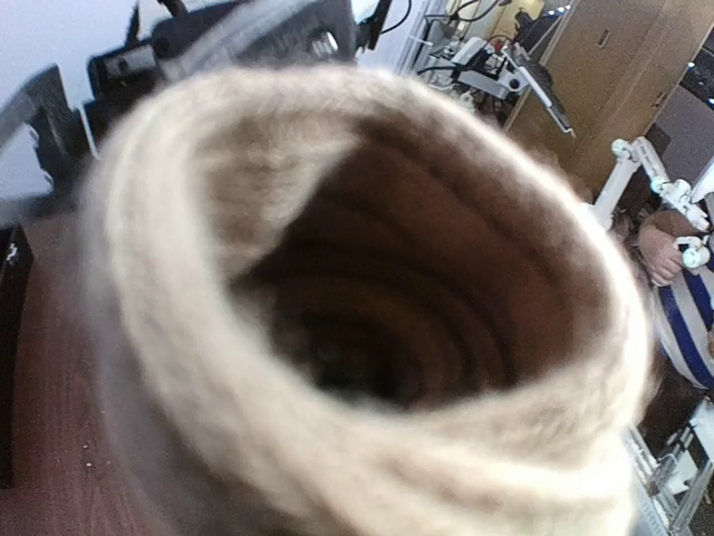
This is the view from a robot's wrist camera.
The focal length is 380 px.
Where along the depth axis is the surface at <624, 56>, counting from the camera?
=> Its depth is about 1806mm.
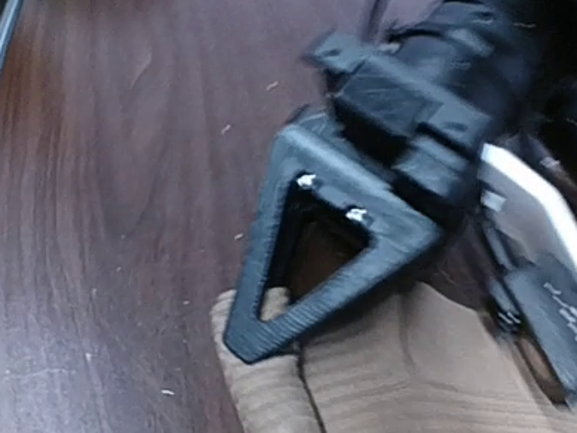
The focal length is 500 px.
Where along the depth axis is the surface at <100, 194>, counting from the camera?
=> Its depth is about 223mm.
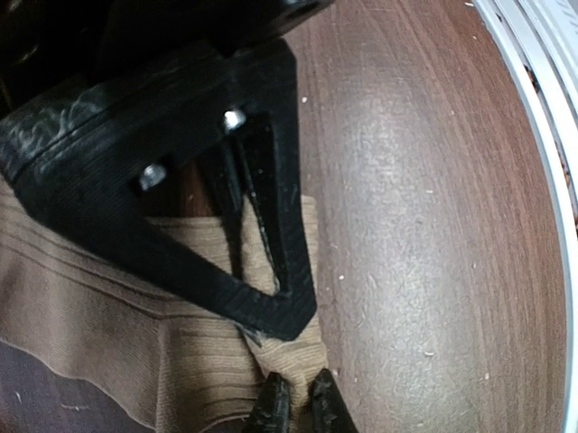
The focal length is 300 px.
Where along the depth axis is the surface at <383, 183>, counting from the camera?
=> Its depth is about 115mm.
